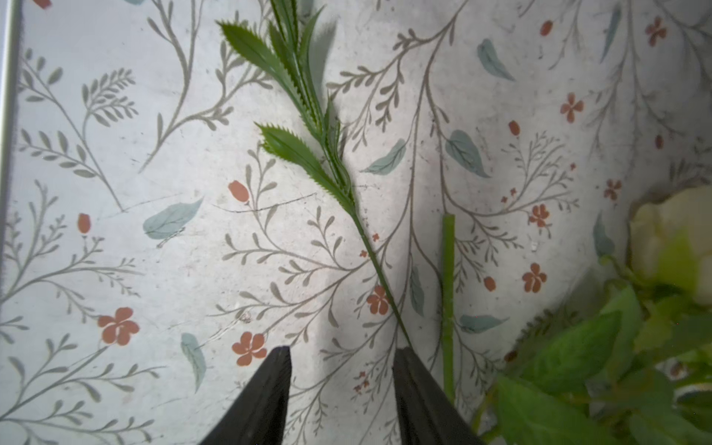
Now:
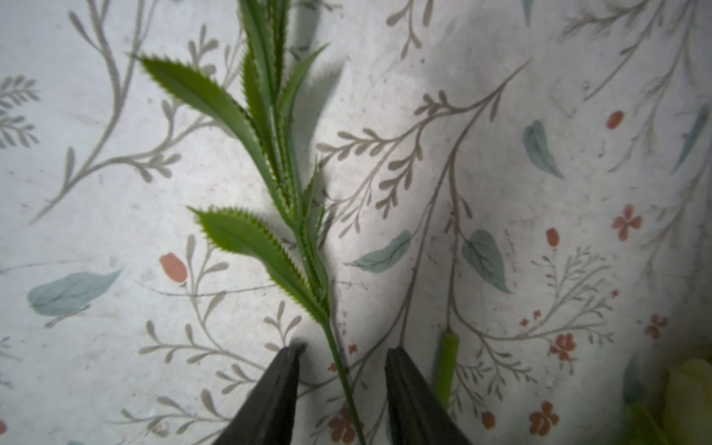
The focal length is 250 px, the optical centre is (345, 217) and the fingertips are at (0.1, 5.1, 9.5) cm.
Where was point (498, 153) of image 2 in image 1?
[460, 68]
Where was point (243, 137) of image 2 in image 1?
[280, 76]
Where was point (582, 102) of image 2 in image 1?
[518, 19]
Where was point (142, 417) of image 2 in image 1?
[231, 309]
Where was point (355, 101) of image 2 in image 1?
[348, 47]
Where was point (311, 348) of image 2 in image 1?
[345, 240]
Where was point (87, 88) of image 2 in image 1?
[165, 69]
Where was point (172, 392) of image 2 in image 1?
[249, 287]
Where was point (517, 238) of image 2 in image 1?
[487, 132]
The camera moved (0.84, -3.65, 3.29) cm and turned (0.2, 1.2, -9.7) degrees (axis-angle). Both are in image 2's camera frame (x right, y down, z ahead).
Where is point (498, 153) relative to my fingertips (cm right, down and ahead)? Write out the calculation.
In image 1: (460, 68)
Lens distortion: small, but non-square pixels can throw off triangulation
Depth by eye ≈ 9.6 cm
Right of the camera ≈ 5.9 cm
Down from the camera ≈ -2.3 cm
Offset = (right, down, depth) − fingertips = (5.9, -2.3, 9.6) − (0.1, 5.1, 9.5) = (5.8, -7.4, 0.1) cm
Between the fingers? no
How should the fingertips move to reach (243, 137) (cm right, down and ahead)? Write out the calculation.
In image 1: (280, 76)
Lens distortion: small, but non-square pixels can throw off triangulation
Depth by eye ≈ 7.6 cm
Right of the camera = (x − centre x) × depth / focal length = (243 − 345) × 7.6 / 250 = -3.1 cm
Down from the camera = (y − centre y) × depth / focal length = (137 − 217) × 7.6 / 250 = -2.4 cm
Offset = (right, down, depth) − fingertips = (-3.1, -2.4, 7.6) − (0.1, 5.1, 9.5) = (-3.2, -7.5, -1.9) cm
Between the fingers? no
